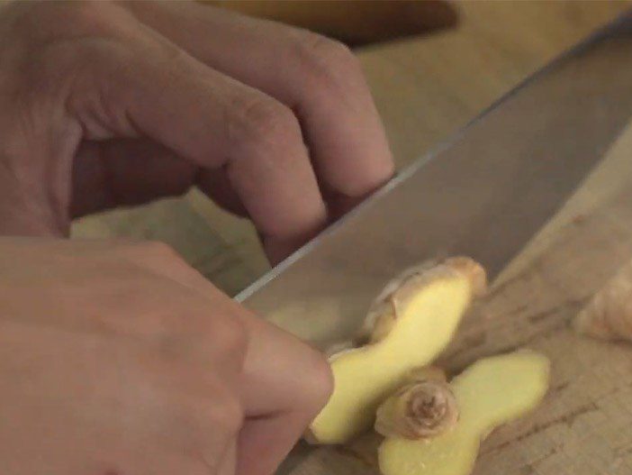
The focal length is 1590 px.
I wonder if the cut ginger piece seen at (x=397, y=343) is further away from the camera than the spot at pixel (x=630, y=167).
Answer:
no
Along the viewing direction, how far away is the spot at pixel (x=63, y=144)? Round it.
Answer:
33 cm.
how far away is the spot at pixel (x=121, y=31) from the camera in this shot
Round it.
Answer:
I'd say 33 cm.
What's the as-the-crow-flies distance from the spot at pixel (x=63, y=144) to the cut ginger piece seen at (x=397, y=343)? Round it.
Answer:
Just about 8 cm.
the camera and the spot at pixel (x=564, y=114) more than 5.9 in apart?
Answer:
yes
